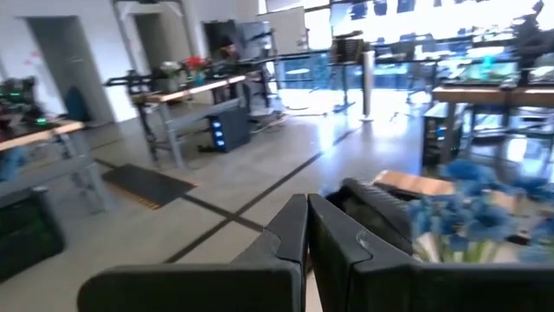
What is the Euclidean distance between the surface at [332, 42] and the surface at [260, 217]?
around 9.3 ft
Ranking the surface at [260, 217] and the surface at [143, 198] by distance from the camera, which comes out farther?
the surface at [143, 198]
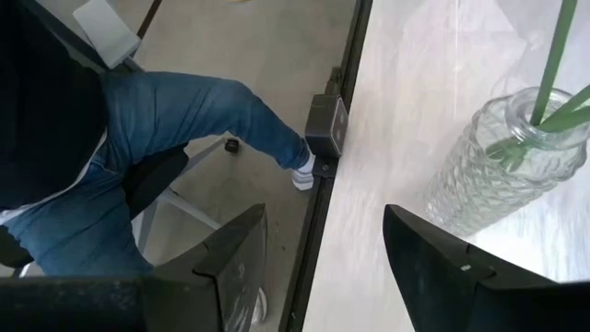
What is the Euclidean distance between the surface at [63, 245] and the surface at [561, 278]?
around 2.5 ft
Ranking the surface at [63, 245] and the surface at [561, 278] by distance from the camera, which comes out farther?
the surface at [63, 245]
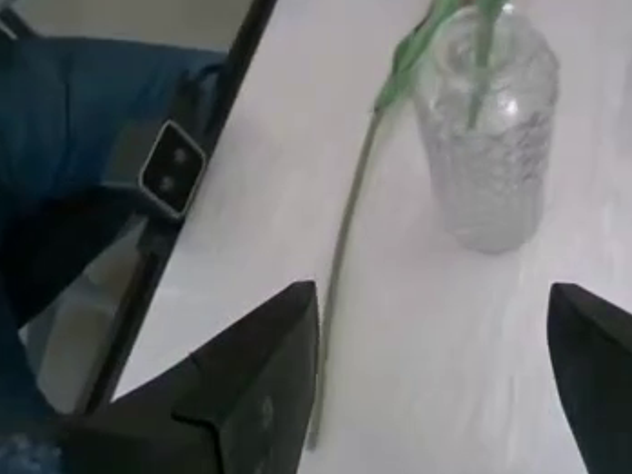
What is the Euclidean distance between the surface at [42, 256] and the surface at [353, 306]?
around 2.0 ft
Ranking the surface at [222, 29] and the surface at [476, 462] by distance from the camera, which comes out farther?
the surface at [222, 29]
